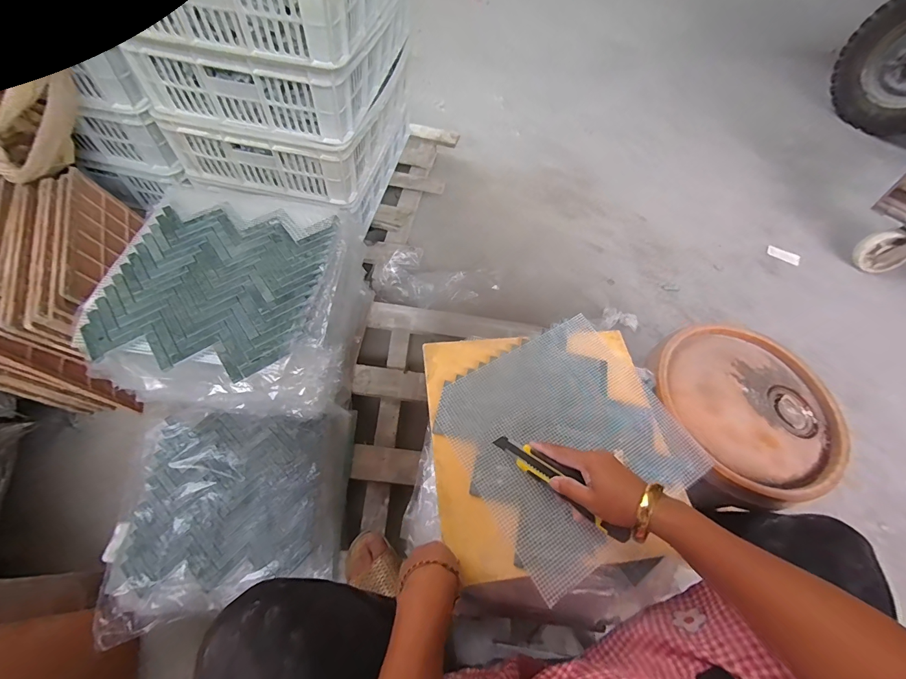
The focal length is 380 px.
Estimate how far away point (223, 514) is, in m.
0.593
